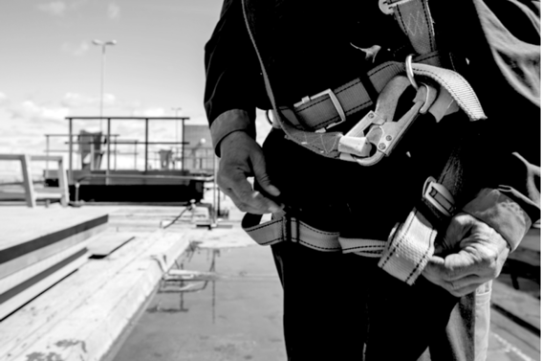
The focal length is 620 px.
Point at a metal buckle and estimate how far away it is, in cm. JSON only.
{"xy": [333, 101], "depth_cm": 111.8}
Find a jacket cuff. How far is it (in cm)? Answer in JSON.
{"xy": [500, 214], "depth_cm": 94.9}
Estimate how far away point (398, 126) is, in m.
1.030
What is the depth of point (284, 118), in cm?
116.5
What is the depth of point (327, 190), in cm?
114.2
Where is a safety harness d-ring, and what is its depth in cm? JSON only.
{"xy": [410, 72], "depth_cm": 102.0}
